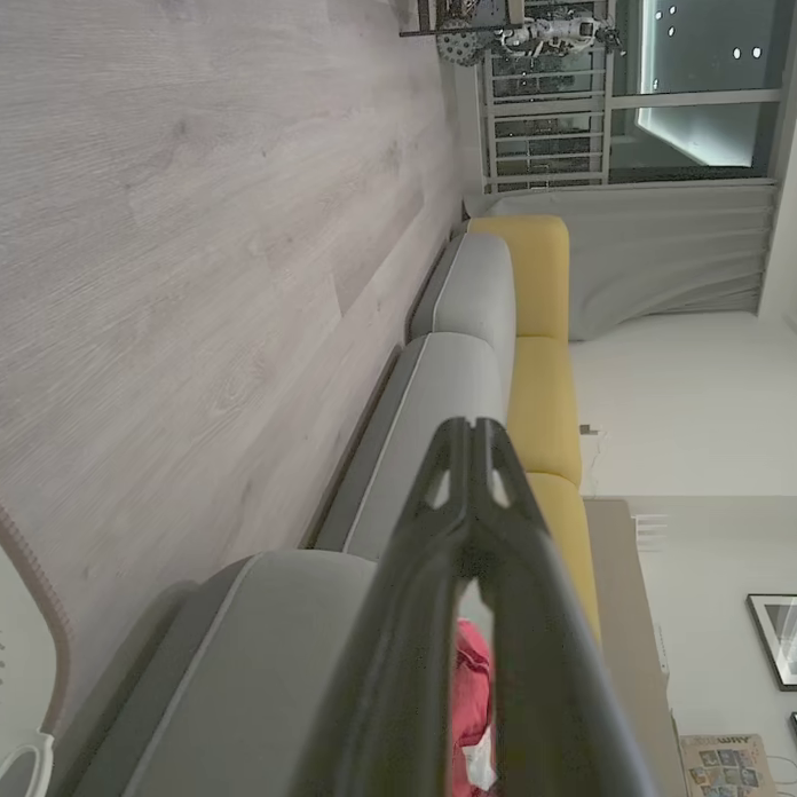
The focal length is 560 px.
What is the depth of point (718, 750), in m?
1.753
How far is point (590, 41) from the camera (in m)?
3.118
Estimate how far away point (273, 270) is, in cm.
107.8
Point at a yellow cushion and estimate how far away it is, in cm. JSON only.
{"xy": [537, 237], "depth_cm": 311.0}
